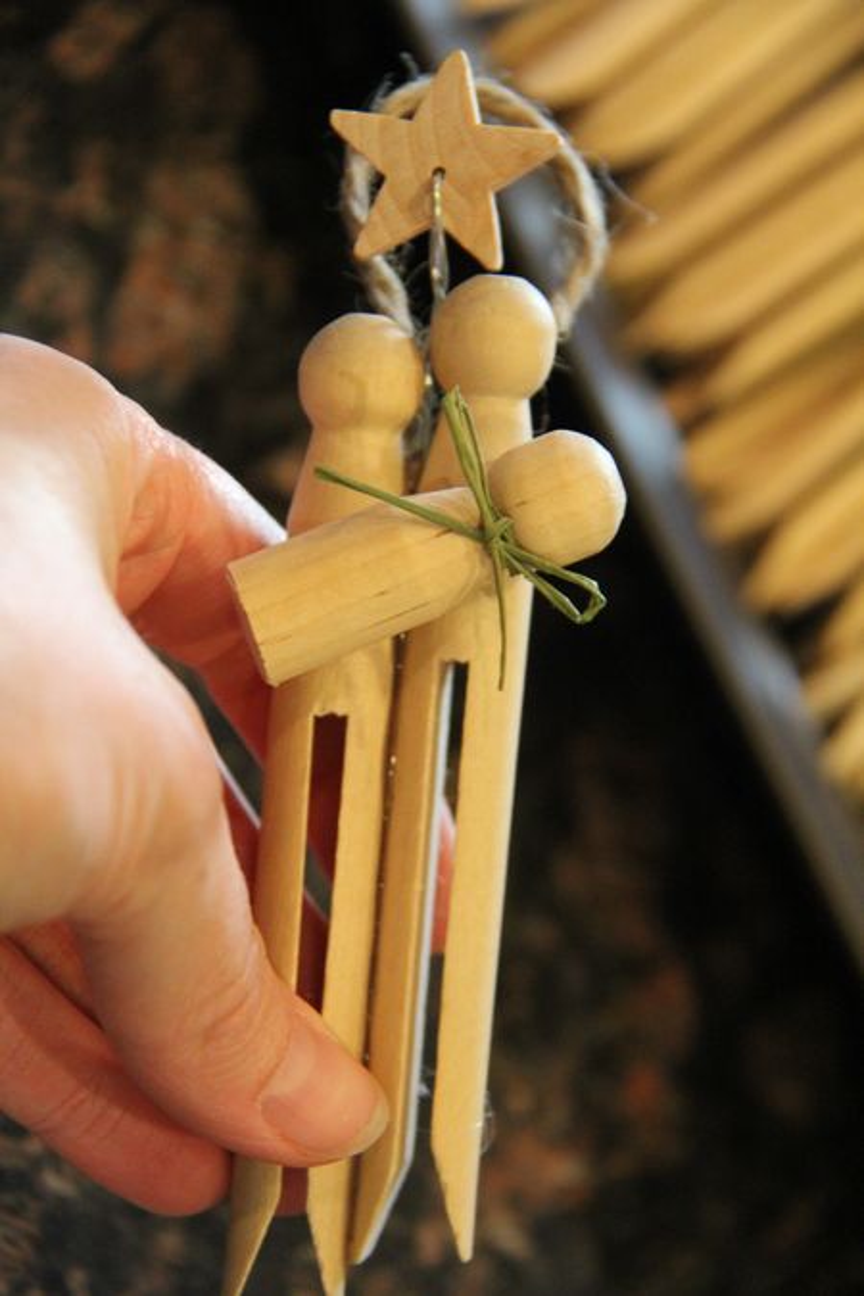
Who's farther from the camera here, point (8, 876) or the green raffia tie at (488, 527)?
The green raffia tie at (488, 527) is further away.
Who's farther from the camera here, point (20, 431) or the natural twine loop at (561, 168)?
The natural twine loop at (561, 168) is further away.
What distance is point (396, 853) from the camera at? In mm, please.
227mm from the camera.
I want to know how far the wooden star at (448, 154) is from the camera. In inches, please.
It's about 8.9in away.
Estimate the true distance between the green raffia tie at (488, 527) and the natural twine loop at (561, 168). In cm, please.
roughly 4.5cm
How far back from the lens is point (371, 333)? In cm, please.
22.6cm or so.
